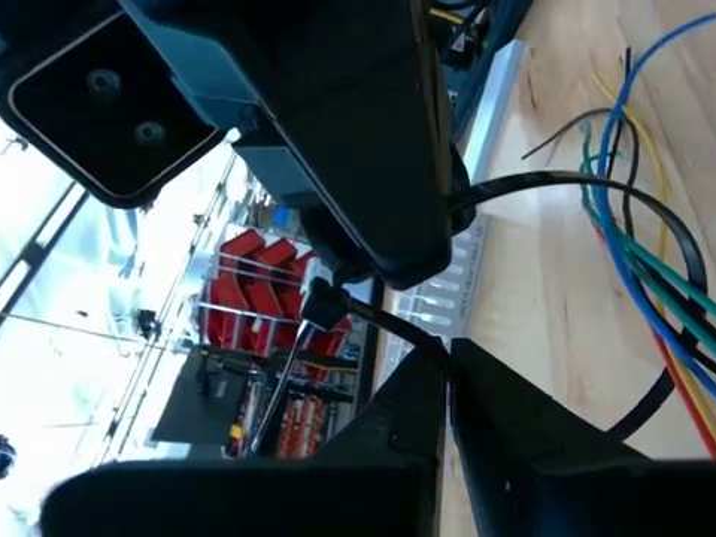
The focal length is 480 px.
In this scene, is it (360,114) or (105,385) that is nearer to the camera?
(360,114)

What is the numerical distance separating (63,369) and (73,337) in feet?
0.710

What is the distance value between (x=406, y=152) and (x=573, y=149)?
0.789 ft

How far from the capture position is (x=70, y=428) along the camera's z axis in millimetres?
3552

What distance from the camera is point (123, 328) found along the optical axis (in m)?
3.788

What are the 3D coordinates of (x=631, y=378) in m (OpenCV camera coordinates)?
(0.113, 0.045, 0.188)

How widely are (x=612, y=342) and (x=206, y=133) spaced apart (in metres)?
0.184

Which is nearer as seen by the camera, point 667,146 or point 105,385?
point 667,146

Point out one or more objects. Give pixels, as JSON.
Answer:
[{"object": "cables", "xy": [698, 336]}]

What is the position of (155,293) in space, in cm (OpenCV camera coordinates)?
(-153.9, 19.0, 385.9)

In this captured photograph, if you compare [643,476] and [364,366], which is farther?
[364,366]

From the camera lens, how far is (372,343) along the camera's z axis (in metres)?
0.722

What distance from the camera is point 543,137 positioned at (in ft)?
1.089

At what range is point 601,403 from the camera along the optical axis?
0.662ft

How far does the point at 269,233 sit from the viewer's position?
3.933m

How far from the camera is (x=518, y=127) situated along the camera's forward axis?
1.267 ft

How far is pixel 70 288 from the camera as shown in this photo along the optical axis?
136.21 inches

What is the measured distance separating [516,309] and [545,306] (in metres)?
0.037
